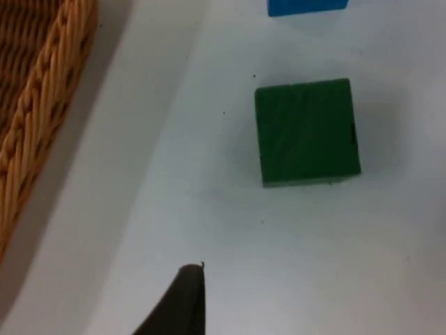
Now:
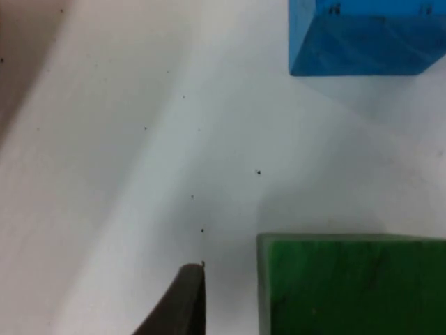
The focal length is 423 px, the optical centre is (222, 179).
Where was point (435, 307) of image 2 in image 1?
[336, 110]
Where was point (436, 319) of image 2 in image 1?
[336, 115]
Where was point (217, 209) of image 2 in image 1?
[232, 98]
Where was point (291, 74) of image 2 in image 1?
[270, 15]
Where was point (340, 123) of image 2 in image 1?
[301, 42]
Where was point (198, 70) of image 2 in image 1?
[216, 19]
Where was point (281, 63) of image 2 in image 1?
[265, 10]
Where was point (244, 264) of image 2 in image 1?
[249, 127]
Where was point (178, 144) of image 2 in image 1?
[207, 63]
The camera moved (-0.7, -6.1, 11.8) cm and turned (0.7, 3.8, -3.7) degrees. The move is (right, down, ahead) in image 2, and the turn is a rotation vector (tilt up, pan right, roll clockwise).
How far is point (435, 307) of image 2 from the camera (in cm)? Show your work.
Match in image 1: (336, 110)
Lens distortion: small
With the camera's turn undone = (336, 110) rotated by (-0.7, -3.8, 3.7) degrees = (310, 123)
Disparity in y = 123 - 307 = -184 px
Pixels from centre = 123 - 179 = -56 px
Depth = (focal length * move down - pixels from centre * move ahead) / disparity = (423 * (-6.1) - (-56) * 11.8) / (-184) = (-2580.3 - (-660.8)) / (-184) = -1919.5 / (-184) = 10.4 cm
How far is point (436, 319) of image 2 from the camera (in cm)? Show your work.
Match in image 1: (336, 115)
Lens distortion: small
With the camera's turn undone = (336, 115) rotated by (-0.7, -3.8, 3.7) degrees = (310, 128)
Disparity in y = 128 - 319 = -191 px
Pixels from centre = 128 - 179 = -51 px
Depth = (focal length * move down - pixels from centre * move ahead) / disparity = (423 * (-6.1) - (-51) * 11.8) / (-191) = (-2580.3 - (-601.8)) / (-191) = -1978.5 / (-191) = 10.4 cm
